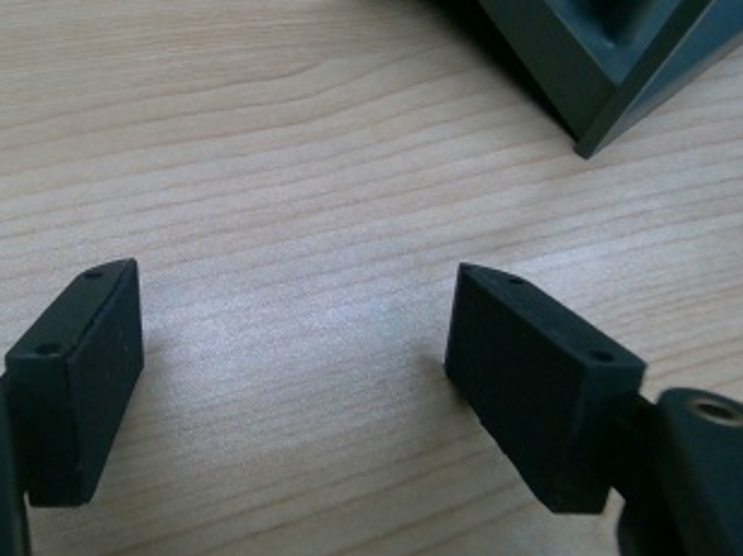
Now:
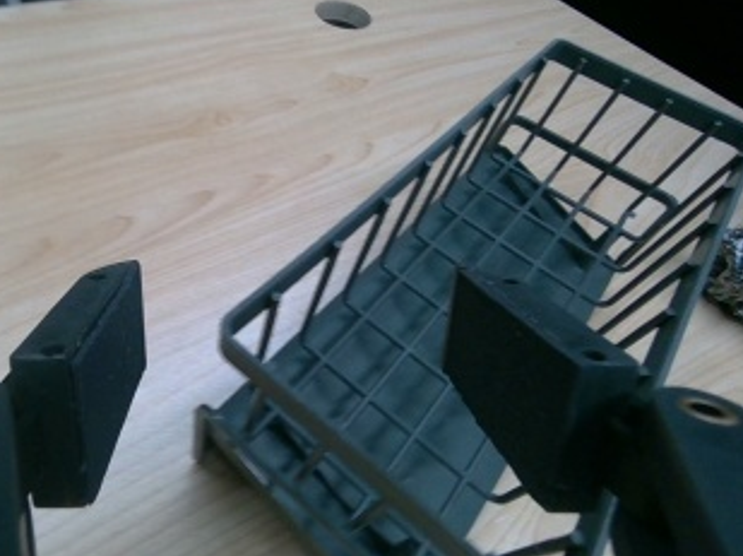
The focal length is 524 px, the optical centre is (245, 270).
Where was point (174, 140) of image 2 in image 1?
out of view
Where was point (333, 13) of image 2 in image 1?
out of view
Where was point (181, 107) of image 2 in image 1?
out of view
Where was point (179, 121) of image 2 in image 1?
out of view
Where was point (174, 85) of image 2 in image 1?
out of view
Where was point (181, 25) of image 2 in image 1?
out of view
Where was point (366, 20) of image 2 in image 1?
out of view
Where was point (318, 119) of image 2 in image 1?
out of view
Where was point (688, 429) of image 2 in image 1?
on the gripper
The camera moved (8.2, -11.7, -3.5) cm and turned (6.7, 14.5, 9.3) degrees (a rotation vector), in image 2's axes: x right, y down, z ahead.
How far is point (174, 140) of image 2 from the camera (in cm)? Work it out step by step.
In image 1: out of view, so can't triangulate
Estimated depth ≈ 32.3 cm
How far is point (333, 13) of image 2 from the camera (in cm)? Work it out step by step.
In image 1: out of view, so can't triangulate
Estimated depth ≈ 44.9 cm
